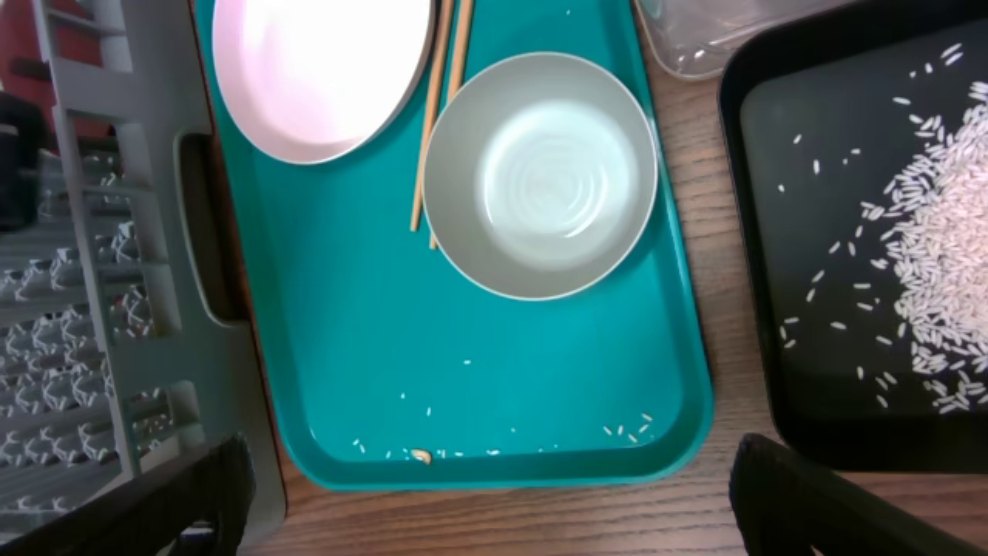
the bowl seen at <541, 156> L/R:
Right
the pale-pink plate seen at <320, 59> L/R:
Left
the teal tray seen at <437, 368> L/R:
Left
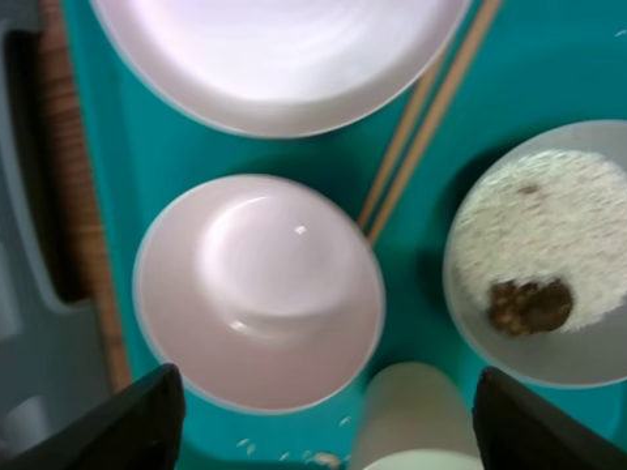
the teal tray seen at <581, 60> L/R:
Right
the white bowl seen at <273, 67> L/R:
Left
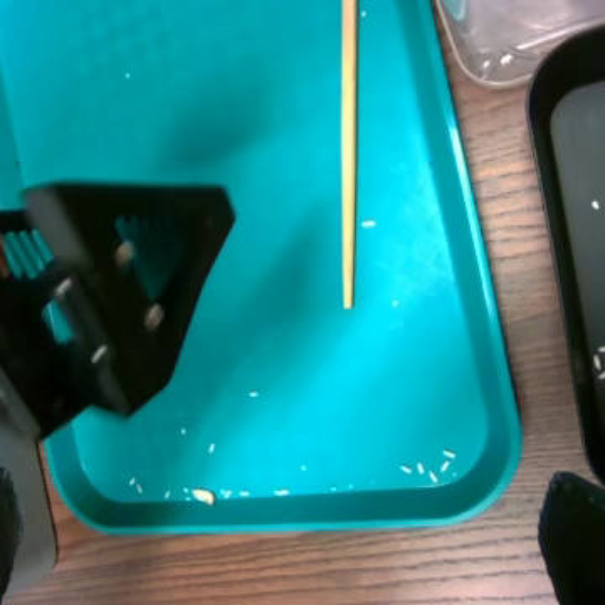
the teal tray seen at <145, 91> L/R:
Left
